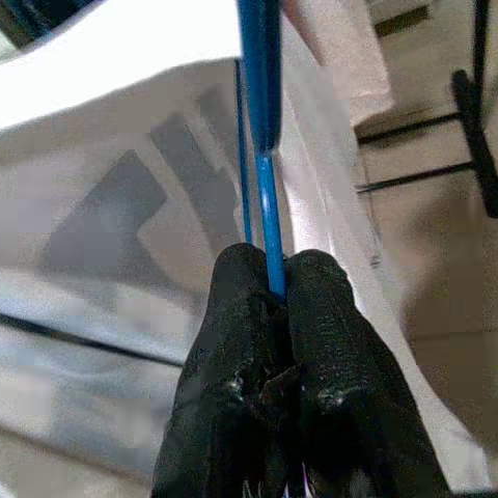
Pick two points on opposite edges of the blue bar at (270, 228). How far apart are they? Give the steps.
Actual size ≈ 2.9 cm
Edges: (263, 155), (278, 297)
Size in pixels = √((278 − 263)² + (297 − 155)²) = 143 px
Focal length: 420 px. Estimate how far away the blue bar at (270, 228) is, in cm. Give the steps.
Depth = focal length × actual size / size in pixels = 420 × 2.9 / 143 = 8.5 cm
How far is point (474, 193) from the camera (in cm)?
88.9
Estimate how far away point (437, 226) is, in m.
0.886
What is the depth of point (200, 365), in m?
0.064
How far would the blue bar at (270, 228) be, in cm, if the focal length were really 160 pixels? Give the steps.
Depth = focal length × actual size / size in pixels = 160 × 2.9 / 143 = 3.2 cm
